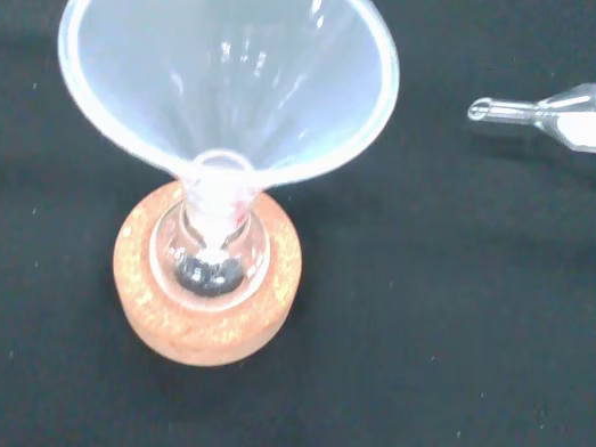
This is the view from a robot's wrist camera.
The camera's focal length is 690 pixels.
From this vantage point, how far off is the weighing funnel near <581, 120>?
37.9cm
Which object, the big funnel near <228, 72> or the spot at pixel <593, 204>, has more distance to the camera?
The spot at pixel <593, 204>
Check: the spot at pixel <369, 415> nearer than 50cm to camera? (Y/N)
Y
Need the farther of the spot at pixel <393, 43> and the spot at pixel <506, 292> from the camera.
The spot at pixel <393, 43>
Depth of the spot at pixel <65, 119> from the viewer?
34.8cm
What depth does the camera see the spot at pixel <146, 311> at?
29.4cm
